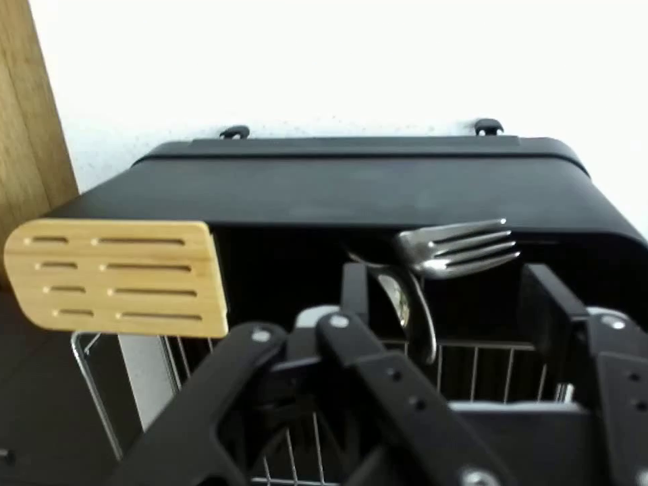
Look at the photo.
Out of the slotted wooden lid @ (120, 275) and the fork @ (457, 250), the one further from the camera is the slotted wooden lid.
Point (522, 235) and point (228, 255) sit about 132 millimeters from each other.
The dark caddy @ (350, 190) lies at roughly 253 millimeters from the camera.
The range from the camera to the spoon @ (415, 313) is 228 millimeters.
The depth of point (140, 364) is 535 millimeters.
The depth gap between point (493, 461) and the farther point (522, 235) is 127 millimeters.
